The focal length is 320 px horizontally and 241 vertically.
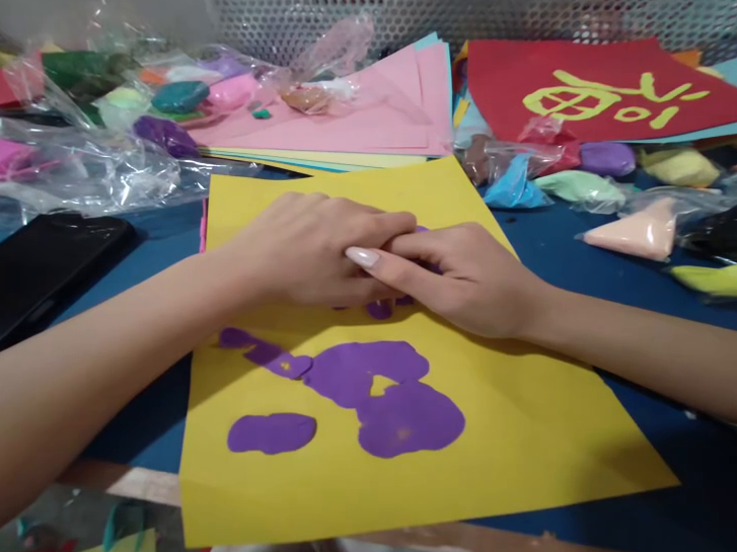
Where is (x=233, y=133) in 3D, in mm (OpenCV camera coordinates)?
(-144, -200, 328)

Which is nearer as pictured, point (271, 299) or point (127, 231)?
point (271, 299)

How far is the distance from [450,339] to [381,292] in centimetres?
5.7

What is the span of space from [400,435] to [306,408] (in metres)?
0.05

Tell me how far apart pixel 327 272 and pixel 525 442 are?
0.450 ft

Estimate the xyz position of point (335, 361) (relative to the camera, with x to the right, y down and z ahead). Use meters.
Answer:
(-0.018, 0.061, 0.175)

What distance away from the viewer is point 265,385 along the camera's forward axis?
0.542ft

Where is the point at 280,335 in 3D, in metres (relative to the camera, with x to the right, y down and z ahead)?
(-0.052, 0.046, 0.184)

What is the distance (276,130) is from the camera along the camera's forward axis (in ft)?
1.09

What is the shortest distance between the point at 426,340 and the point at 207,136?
345mm

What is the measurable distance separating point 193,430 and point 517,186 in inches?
11.66

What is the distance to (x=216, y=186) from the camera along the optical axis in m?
0.25

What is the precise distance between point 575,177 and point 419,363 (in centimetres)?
22.3

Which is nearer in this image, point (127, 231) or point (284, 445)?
point (284, 445)

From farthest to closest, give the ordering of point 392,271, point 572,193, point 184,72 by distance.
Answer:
point 184,72, point 572,193, point 392,271

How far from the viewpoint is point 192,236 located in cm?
24.9

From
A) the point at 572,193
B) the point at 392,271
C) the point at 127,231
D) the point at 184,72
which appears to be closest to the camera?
the point at 392,271

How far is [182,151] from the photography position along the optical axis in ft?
0.93

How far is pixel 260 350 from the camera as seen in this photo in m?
0.18

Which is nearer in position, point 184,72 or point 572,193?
point 572,193

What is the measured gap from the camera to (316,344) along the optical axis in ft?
0.59

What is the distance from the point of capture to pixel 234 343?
179 mm

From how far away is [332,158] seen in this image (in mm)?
300
